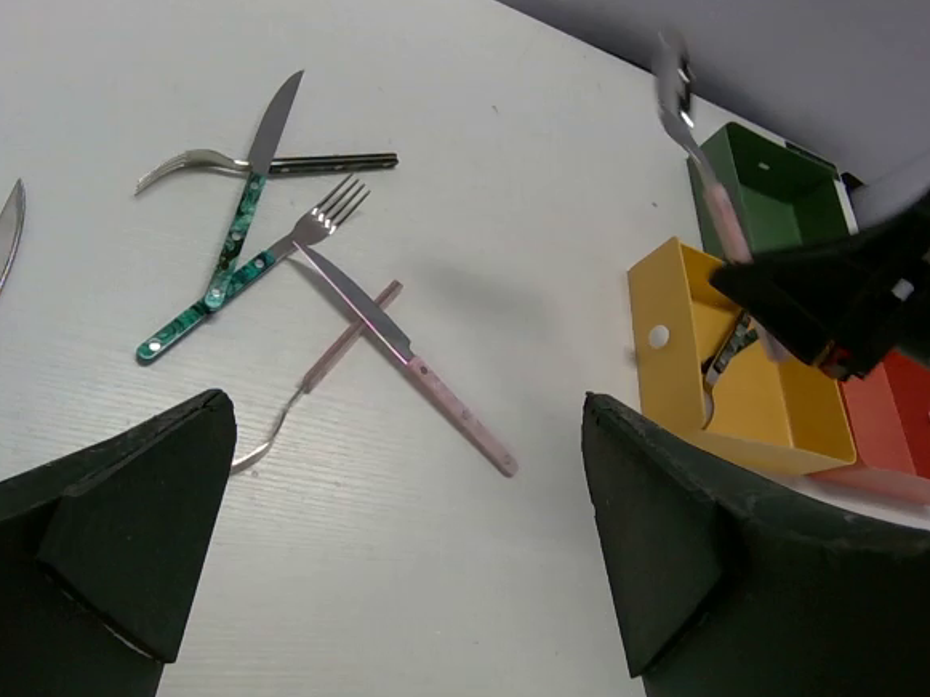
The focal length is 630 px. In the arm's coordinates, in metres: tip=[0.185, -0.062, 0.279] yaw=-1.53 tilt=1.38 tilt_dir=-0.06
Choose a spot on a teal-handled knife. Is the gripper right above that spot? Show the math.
Teal-handled knife: at (271, 128)
Spot straight below the gripper: (214, 554)
Offset right in the image ≈ -0.008 m (measured in the arm's xy plane; from this camera angle, the point appears right of the landing spot)
Offset up in the image ≈ 0.323 m
Image right, in the arm's axes = (cos(yaw), sin(yaw)) = (cos(-1.53), sin(-1.53)) = (0.041, -0.999)
Image up, in the arm's axes = (-sin(yaw), cos(yaw)) = (0.999, 0.041)
Move = offset right * image right + offset up * image up = -0.008 * (0.041, -0.999) + 0.323 * (0.999, 0.041) = (0.322, 0.021) m
Target = tip + move = (0.185, -0.062) + (0.322, 0.021) = (0.507, -0.041) m
Length of the move = sqrt(0.322^2 + 0.021^2) = 0.323 m
Lined up (within 0.02 m)? 0.323 >= 0.02, so no
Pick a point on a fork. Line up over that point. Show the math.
Fork: at (320, 221)
Spot straight below the gripper: (214, 554)
Offset right in the image ≈ 0.041 m
Offset up in the image ≈ 0.250 m
Image right, in the arm's axes = (cos(yaw), sin(yaw)) = (cos(-1.53), sin(-1.53)) = (0.041, -0.999)
Image up, in the arm's axes = (-sin(yaw), cos(yaw)) = (0.999, 0.041)
Move = offset right * image right + offset up * image up = 0.041 * (0.041, -0.999) + 0.250 * (0.999, 0.041) = (0.251, -0.031) m
Target = tip + move = (0.185, -0.062) + (0.251, -0.031) = (0.436, -0.093) m
Length of the move = sqrt(0.251^2 + (-0.031)^2) = 0.253 m
Already lined up (within 0.02 m)? 0.253 >= 0.02, so no
